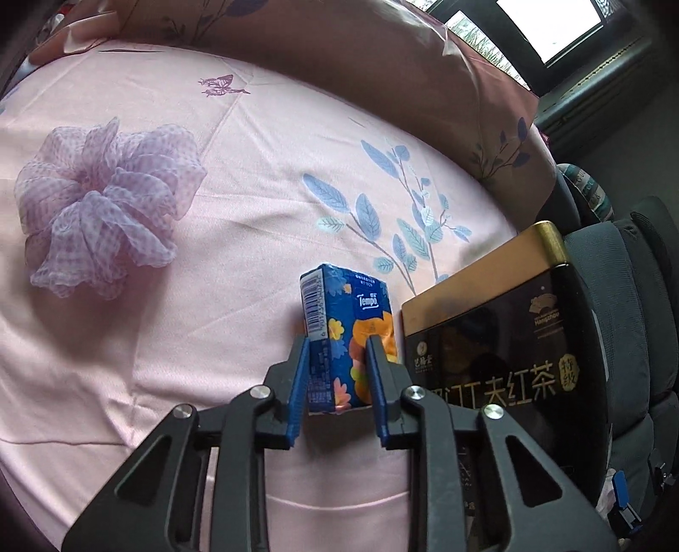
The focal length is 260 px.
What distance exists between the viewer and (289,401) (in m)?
0.07

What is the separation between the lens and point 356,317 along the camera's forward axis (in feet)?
0.40

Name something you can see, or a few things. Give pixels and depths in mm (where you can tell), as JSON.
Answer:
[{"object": "tissue pack", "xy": [346, 340], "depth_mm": 113}, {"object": "purple mesh puff", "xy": [102, 208]}, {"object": "black tea tin", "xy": [501, 353], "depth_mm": 105}, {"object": "pink sheet", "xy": [238, 178], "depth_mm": 159}]

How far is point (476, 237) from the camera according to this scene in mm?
299

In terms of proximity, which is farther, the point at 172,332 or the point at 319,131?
the point at 319,131

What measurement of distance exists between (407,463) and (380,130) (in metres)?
0.35

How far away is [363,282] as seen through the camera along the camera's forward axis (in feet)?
0.43

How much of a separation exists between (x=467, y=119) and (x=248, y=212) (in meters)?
0.43

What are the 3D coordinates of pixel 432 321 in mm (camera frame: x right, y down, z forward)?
(57, 27, 153)

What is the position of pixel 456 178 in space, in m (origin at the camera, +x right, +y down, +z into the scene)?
(0.184, -0.158, 0.362)

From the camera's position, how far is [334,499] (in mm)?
105

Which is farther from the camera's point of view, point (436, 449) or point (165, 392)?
point (165, 392)

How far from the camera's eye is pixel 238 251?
5.53 inches

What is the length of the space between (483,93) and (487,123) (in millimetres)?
62

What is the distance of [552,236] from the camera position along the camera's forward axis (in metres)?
0.10

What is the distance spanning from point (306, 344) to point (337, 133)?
0.22 meters

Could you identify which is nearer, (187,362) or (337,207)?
(187,362)

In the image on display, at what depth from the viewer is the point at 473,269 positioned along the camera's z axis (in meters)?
0.13
